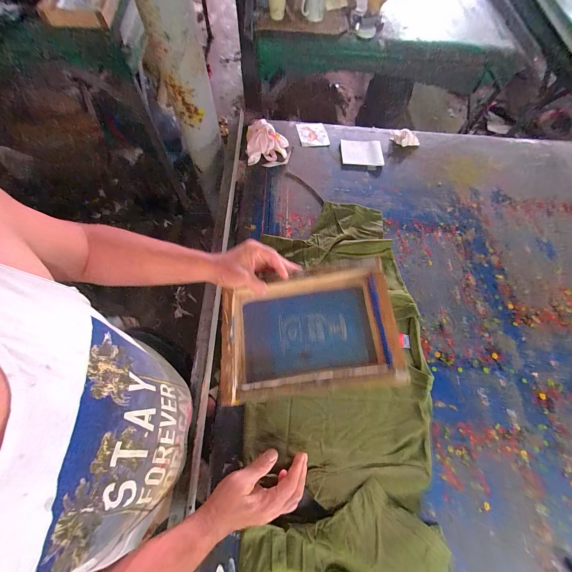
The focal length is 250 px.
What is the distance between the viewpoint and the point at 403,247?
636 mm

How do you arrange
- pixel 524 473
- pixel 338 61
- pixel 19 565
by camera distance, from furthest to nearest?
pixel 338 61 → pixel 524 473 → pixel 19 565

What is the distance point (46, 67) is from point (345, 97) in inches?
79.87

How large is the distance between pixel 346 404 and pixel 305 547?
0.22 metres

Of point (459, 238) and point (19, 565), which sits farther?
point (459, 238)

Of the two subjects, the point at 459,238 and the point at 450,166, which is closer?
the point at 459,238

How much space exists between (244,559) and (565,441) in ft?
2.05

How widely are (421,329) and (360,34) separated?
1201 millimetres

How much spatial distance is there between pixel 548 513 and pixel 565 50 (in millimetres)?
1896

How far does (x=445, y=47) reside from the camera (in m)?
1.02

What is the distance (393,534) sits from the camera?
39.6 centimetres

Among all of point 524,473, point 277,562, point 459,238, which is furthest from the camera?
point 459,238

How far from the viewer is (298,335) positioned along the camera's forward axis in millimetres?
481

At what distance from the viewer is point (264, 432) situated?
18.10 inches

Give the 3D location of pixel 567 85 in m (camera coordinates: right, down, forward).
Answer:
(1.420, -1.013, 1.255)

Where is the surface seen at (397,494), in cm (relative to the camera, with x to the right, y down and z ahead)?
(19.1, 35.6, 42.5)

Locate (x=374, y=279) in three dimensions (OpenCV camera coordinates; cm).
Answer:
(16.2, -1.3, 45.4)

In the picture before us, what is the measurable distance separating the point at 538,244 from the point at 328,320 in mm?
642

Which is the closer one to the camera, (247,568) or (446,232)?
(247,568)

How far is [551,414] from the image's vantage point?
19.63 inches

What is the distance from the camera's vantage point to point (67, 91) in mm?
1079

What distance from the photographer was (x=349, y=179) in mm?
713

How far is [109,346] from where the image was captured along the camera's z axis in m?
0.30
